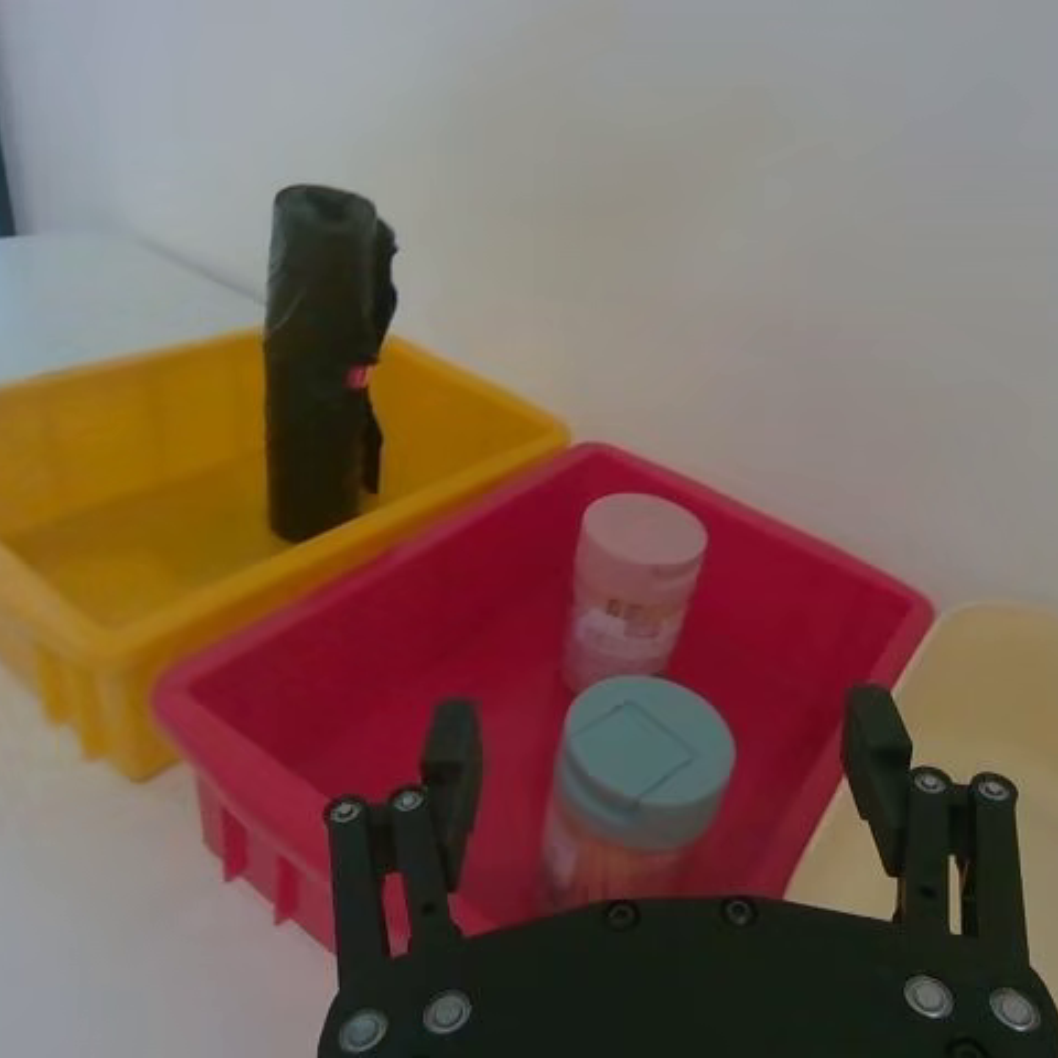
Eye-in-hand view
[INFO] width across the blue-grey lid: 4.7cm.
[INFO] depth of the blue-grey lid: 24.0cm.
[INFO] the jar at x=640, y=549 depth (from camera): 32.9cm.
